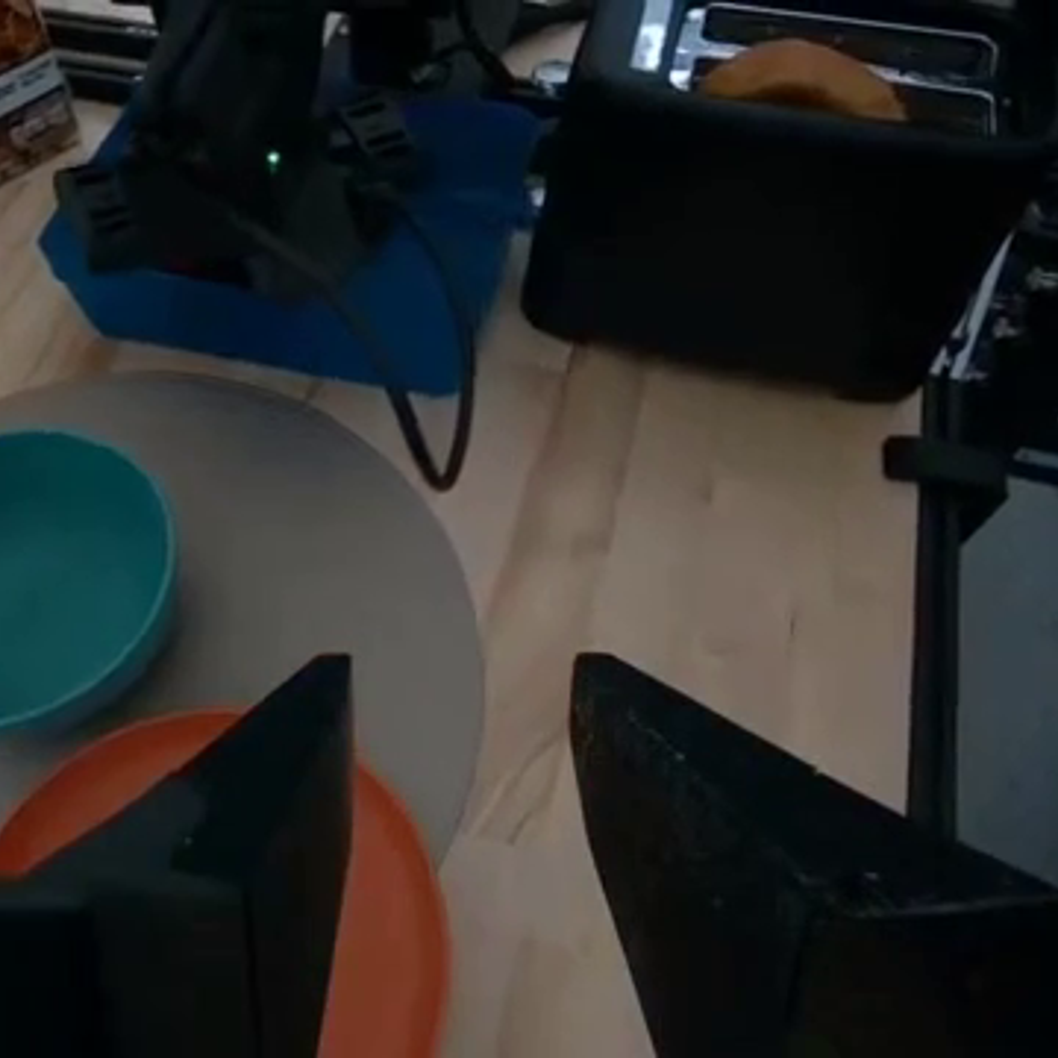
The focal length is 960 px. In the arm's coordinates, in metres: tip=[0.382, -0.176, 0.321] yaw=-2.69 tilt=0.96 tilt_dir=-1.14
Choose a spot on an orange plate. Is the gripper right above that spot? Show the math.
Orange plate: pixel (386, 1012)
Going straight down, the gripper lands at: (395, 1055)
Error right in the picture ~ -0.004 m
Error up in the picture ~ 0.012 m
Picture right, in the arm's axes = (cos(yaw), sin(yaw)) = (cos(-2.69), sin(-2.69)) = (-0.900, -0.436)
Picture up, in the arm's axes = (-sin(yaw), cos(yaw)) = (0.436, -0.900)
Move = error right * picture right + error up * picture up = -0.004 * (-0.900, -0.436) + 0.012 * (0.436, -0.900) = (0.009, -0.009) m
Target = tip + move = (0.382, -0.176) + (0.009, -0.009) = (0.391, -0.185) m
Length of the move = sqrt(0.009**2 + (-0.009)**2) = 0.013 m
Lined up (within 0.02 m)? 0.013 < 0.02, so yes
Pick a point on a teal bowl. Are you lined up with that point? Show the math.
Teal bowl: pixel (7, 571)
Going straight down, the gripper lands at: (395, 1055)
Error right in the picture ~ -0.193 m
Error up in the picture ~ 0.210 m
Picture right, in the arm's axes = (cos(yaw), sin(yaw)) = (cos(-2.69), sin(-2.69)) = (-0.900, -0.436)
Picture up, in the arm's axes = (-sin(yaw), cos(yaw)) = (0.436, -0.900)
Move = error right * picture right + error up * picture up = -0.193 * (-0.900, -0.436) + 0.210 * (0.436, -0.900) = (0.265, -0.105) m
Target = tip + move = (0.382, -0.176) + (0.265, -0.105) = (0.647, -0.281) m
Length of the move = sqrt(0.265**2 + (-0.105)**2) = 0.285 m
Lined up (within 0.02 m)? 0.285 >= 0.02, so no
